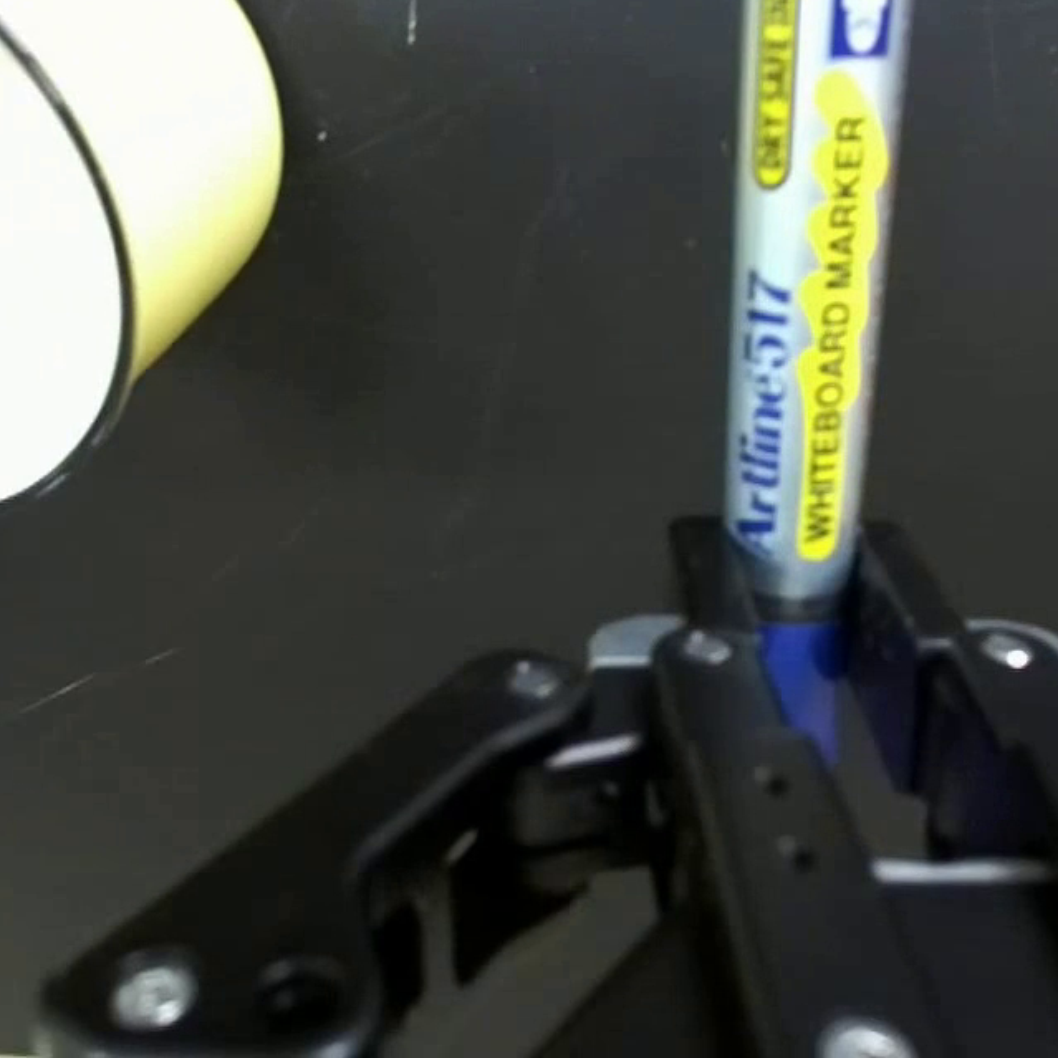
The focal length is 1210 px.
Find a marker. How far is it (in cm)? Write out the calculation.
Position in the image: (793, 517)
Edges: (734, 297), (878, 308)
Apparent span = √((878 - 734)² + (308 - 297)²) = 144 px
True span ≈ 1.7 cm
Distance = focal length × true span / apparent span = 1210 × 1.7 / 144 = 14.3 cm
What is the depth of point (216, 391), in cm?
27.7
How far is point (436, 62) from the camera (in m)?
0.235
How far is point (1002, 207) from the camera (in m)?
0.236
